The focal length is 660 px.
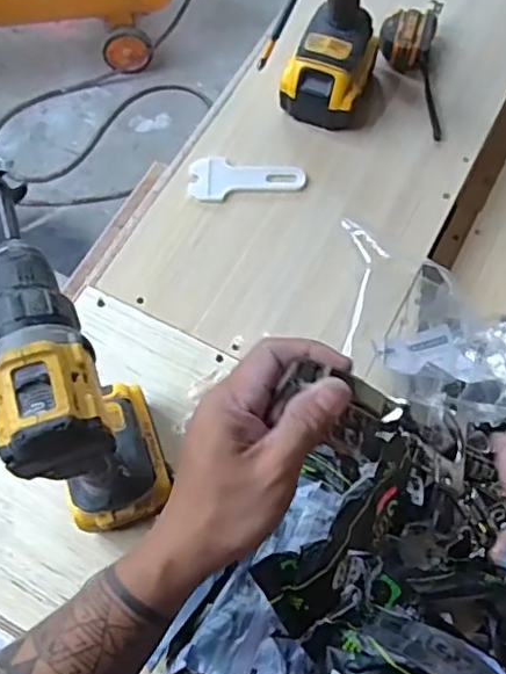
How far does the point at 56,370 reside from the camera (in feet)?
1.173

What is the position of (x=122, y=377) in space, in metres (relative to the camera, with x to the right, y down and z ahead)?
(-0.120, 0.038, 0.611)

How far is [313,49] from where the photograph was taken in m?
0.688

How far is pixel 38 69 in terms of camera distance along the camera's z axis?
1.943 metres

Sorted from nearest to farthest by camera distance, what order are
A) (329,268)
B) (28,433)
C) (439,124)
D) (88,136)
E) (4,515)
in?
(28,433) → (4,515) → (329,268) → (439,124) → (88,136)

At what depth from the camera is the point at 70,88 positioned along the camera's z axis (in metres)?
1.952

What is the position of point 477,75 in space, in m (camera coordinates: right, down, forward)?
(0.256, -0.297, 0.761)

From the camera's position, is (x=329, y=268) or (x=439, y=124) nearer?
(x=329, y=268)

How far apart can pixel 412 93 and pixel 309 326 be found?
311mm

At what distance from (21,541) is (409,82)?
0.626m

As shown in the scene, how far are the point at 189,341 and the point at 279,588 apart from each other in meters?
0.266

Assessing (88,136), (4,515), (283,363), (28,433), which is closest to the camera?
(28,433)

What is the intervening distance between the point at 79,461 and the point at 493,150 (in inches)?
24.48

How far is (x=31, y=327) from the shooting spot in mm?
373

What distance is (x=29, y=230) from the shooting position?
1721mm

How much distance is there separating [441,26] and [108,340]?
54.3 centimetres

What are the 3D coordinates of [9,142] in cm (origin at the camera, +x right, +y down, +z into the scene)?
(-67.6, -54.1, 188.9)

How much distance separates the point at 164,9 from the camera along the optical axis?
6.060 ft

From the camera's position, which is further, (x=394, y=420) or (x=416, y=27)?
(x=416, y=27)

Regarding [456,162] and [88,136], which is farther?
[88,136]

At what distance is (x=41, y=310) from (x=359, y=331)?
1.020 ft

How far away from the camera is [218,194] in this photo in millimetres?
705

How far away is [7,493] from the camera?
578 millimetres
